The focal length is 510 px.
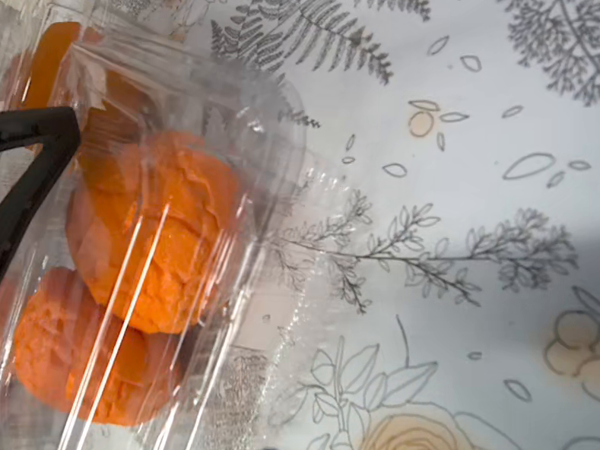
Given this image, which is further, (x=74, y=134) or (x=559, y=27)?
(x=74, y=134)

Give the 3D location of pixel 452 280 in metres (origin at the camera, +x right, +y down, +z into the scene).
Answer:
(0.038, 0.013, 0.145)

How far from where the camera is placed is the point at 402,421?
0.148m

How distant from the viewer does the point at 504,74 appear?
5.67 inches

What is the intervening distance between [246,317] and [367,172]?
0.068 meters

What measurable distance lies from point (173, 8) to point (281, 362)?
0.630 feet

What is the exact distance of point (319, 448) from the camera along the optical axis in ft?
0.540

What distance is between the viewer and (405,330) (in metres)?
0.151

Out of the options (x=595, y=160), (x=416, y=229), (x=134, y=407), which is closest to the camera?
(x=595, y=160)

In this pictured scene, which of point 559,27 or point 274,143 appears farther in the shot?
point 274,143

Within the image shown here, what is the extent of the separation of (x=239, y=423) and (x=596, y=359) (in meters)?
0.114

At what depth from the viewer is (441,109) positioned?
6.08 inches

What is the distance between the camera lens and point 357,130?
17.3cm

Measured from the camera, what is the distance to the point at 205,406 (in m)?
0.202

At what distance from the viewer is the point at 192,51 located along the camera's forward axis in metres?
0.250

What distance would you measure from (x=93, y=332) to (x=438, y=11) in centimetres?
14.7

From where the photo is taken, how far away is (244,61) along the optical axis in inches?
8.62

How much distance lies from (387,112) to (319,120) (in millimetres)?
27

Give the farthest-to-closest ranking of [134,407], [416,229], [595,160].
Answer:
[134,407], [416,229], [595,160]

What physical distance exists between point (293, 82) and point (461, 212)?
0.081 metres

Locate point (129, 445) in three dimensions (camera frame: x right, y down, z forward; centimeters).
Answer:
(-8.0, 9.6, 23.3)

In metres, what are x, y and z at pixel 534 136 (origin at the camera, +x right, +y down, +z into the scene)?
(0.055, -0.021, 0.137)

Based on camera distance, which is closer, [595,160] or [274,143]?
[595,160]
